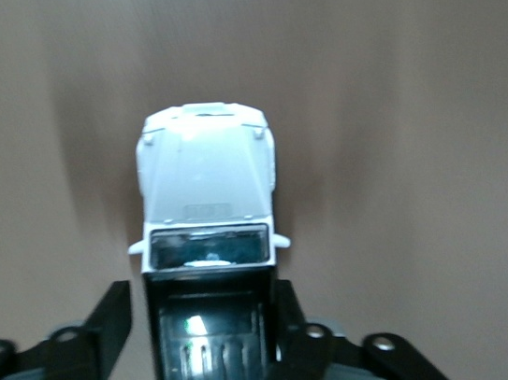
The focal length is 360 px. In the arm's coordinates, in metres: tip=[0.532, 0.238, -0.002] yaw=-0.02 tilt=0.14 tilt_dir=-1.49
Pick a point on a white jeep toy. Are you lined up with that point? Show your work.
White jeep toy: at (207, 189)
Spot straight below the gripper: (202, 296)
Gap right in the image ≈ 0.005 m
Gap up in the image ≈ 0.059 m
Image right, in the arm's axes = (cos(yaw), sin(yaw)) = (cos(-0.02), sin(-0.02)) = (1.000, -0.020)
Image up, in the arm's axes = (-sin(yaw), cos(yaw)) = (0.020, 1.000)
Move = gap right * image right + gap up * image up = 0.005 * (1.000, -0.020) + 0.059 * (0.020, 1.000) = (0.006, 0.059) m
Goal = tip + move = (0.532, 0.238) + (0.006, 0.059) = (0.538, 0.297) m
Distance to move = sqrt(0.006^2 + 0.059^2) = 0.059 m
Lined up (within 0.02 m)? 0.059 >= 0.02, so no
